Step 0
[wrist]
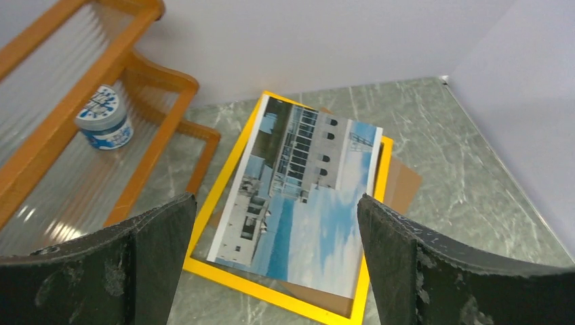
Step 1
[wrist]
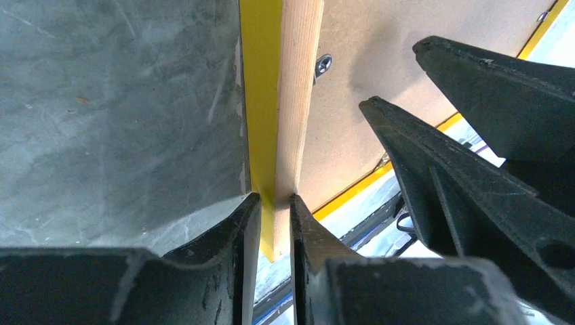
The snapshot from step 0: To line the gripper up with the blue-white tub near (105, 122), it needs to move 0.23 meters left.
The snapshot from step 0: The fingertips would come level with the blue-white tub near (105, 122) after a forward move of 0.20 meters.
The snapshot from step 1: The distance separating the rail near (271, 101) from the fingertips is 0.06 meters.
